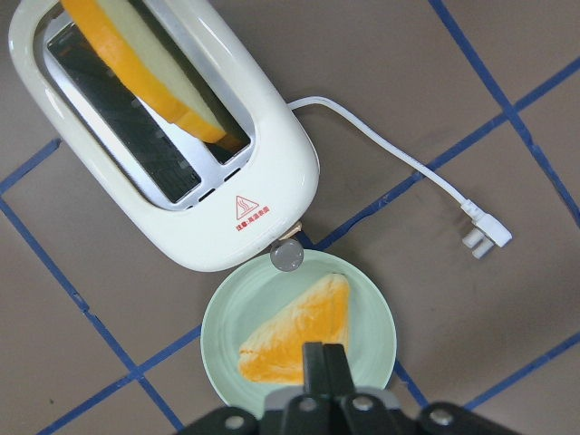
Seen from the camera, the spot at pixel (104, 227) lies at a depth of 441 millimetres.
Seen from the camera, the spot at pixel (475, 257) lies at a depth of 428 millimetres.
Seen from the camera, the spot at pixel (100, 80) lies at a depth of 306 millimetres.
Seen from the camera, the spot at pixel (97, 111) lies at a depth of 271 millimetres.
